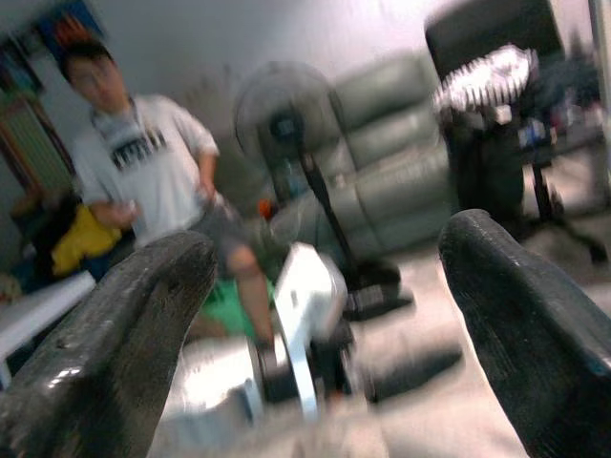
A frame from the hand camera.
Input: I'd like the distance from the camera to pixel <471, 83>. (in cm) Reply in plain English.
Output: The depth at pixel <471, 83> is 113.2 cm.
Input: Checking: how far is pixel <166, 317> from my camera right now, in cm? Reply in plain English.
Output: Pixel <166, 317> lies at roughly 7.6 cm from the camera.
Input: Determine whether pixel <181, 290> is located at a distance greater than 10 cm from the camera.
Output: Nope.
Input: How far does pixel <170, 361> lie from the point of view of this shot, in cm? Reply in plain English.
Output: The image puts pixel <170, 361> at a depth of 7.8 cm.
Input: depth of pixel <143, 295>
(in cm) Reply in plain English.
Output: The estimated depth of pixel <143, 295> from the camera is 7.0 cm.
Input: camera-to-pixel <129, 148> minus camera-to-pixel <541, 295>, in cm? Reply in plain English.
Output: The camera's distance to pixel <129, 148> is greater than its distance to pixel <541, 295> by 123.0 cm.
